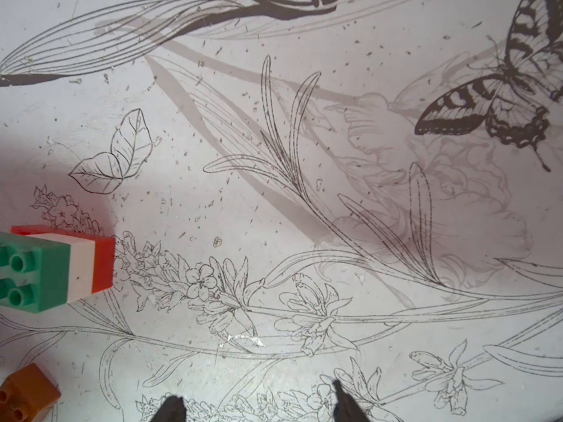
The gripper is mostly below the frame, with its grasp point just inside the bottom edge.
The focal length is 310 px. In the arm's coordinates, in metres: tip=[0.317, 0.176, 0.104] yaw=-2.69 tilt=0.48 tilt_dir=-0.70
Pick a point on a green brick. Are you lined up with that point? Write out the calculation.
Green brick: at (6, 269)
Spot straight below the gripper: (292, 321)
Gap right in the image ≈ -0.138 m
Gap up in the image ≈ 0.031 m
Image right, in the arm's axes = (cos(yaw), sin(yaw)) = (cos(-2.69), sin(-2.69)) = (-0.900, -0.436)
Image up, in the arm's axes = (-sin(yaw), cos(yaw)) = (0.436, -0.900)
Move = gap right × image right + gap up × image up = -0.138 × (-0.900, -0.436) + 0.031 × (0.436, -0.900) = (0.138, 0.032) m
New position = tip + move = (0.317, 0.176) + (0.138, 0.032) = (0.455, 0.208) m
Length of the move = √(0.138² + 0.032²) = 0.142 m
Lined up (within 0.02 m)? 0.142 ≥ 0.02, so no
